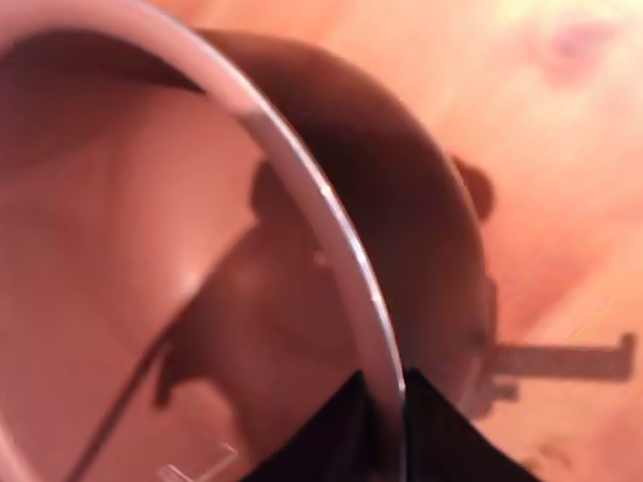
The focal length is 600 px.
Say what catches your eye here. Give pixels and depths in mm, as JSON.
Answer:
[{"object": "pot", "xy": [129, 277], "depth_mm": 235}]

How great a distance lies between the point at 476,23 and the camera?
22.0cm

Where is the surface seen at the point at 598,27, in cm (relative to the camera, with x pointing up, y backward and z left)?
(7.5, -20.8, -9.7)

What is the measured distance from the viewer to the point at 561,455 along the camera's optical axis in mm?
252

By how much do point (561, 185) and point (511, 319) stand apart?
5.8cm

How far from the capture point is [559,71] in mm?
216

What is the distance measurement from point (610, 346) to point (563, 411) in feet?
0.115

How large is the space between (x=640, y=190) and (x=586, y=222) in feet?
0.072

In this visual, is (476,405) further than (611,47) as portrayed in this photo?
Yes

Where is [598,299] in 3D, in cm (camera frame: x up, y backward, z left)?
(-2.3, -23.2, -10.8)

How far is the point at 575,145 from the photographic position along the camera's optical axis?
0.723 ft

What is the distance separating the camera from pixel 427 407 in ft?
0.357

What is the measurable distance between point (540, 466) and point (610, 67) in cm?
16.6

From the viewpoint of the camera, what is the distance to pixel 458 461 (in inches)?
3.51

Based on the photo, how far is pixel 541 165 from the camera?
0.226 meters

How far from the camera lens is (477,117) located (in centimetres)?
22.8
